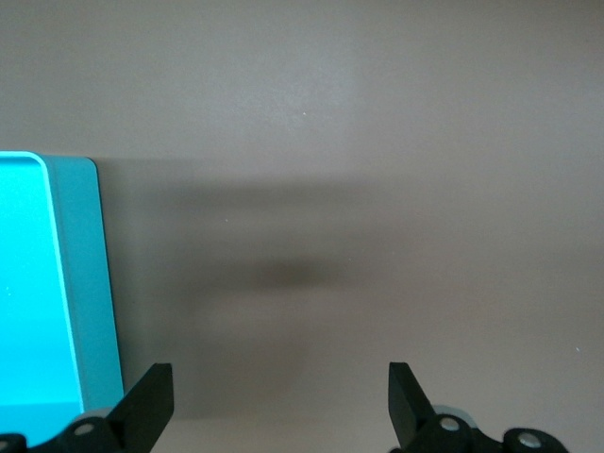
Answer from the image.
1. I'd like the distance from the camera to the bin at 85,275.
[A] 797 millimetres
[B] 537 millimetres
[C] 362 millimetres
[C] 362 millimetres
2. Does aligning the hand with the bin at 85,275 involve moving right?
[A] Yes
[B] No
[B] No
